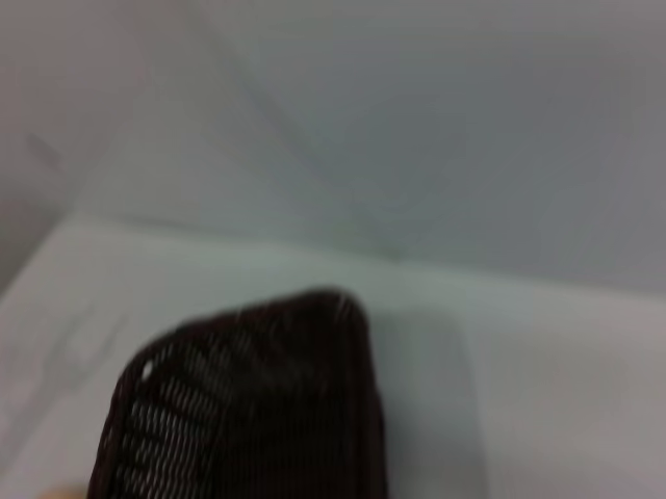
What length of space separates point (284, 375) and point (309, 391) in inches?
1.01

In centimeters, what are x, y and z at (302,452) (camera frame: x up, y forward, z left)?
(-16.4, 51.3, 3.1)

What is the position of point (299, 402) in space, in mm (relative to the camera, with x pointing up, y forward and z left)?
(-131, 545, 35)

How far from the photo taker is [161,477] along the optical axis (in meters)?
0.498

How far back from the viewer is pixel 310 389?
1.790 ft

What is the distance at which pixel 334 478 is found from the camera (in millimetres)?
485

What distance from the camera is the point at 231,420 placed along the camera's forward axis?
562 millimetres

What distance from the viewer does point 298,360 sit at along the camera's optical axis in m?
0.534

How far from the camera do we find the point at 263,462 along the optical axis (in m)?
0.523

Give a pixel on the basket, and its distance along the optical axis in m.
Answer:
[260, 406], 0.558 m

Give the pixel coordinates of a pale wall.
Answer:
(468,125)

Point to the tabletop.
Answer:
(541,374)

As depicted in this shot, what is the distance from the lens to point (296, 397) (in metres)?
0.548

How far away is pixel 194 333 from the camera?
1.675 ft
